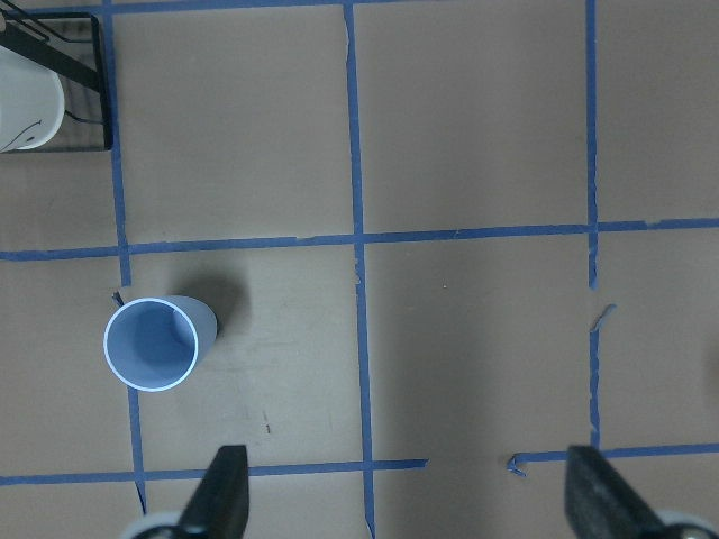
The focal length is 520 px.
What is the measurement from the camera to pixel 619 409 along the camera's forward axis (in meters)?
0.54

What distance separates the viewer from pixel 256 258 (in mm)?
528

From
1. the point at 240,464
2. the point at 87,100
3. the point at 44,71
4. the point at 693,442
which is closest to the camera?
the point at 240,464

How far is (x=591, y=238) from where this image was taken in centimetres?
53.0

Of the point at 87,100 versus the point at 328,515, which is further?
the point at 328,515

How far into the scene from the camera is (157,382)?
17.51 inches

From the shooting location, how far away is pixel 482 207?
0.53m

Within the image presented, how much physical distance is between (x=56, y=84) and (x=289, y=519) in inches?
18.40

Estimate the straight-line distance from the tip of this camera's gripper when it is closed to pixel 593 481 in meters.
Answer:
0.06

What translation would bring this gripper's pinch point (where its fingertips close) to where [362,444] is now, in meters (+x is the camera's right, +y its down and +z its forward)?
(-0.013, 0.122, 0.381)

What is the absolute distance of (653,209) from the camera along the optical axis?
1.733 feet

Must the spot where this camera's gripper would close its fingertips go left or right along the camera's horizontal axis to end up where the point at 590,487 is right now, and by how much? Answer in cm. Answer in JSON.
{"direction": "right", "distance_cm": 4.4}

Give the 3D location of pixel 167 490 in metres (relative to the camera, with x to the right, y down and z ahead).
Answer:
(-0.203, 0.228, 0.543)

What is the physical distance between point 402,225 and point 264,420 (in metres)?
0.25

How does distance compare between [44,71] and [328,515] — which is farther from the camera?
[328,515]

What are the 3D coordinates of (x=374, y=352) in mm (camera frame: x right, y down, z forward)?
(12, 83, 535)

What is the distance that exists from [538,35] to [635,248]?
0.24 m

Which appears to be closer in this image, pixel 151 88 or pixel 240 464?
pixel 240 464

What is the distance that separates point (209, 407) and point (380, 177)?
293mm

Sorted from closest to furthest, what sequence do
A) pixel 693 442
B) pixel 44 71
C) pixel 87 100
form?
pixel 44 71
pixel 87 100
pixel 693 442

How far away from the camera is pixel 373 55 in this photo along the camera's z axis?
51.6cm

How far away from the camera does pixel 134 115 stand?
1.695 feet

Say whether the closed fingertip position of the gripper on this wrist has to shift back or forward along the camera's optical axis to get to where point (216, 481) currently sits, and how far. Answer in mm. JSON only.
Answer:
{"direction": "back", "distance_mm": 36}

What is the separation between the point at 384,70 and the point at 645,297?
35.1 centimetres

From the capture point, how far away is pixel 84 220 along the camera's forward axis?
52.3 cm

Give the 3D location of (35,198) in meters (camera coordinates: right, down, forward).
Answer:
(-0.328, -0.074, 0.521)

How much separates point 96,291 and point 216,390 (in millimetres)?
158
